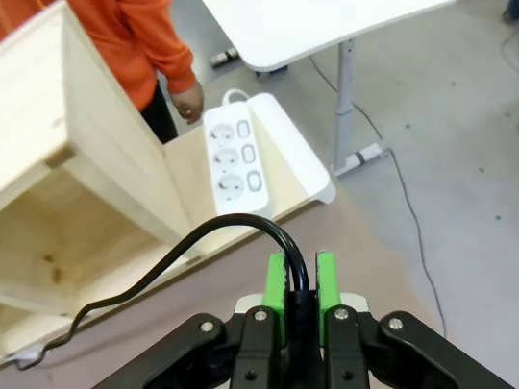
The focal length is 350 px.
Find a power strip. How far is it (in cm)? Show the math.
Location: (238, 162)
Edge pixels: (209, 167), (259, 157)
Size in pixels = √((259 − 209)² + (167 − 157)²) = 51 px
True size ≈ 7.1 cm
Distance from the camera = focal length × true size / size in pixels = 350 × 7.1 / 51 = 48.7 cm
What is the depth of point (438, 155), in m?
1.532
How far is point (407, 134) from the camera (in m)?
1.593
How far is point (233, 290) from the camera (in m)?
0.471
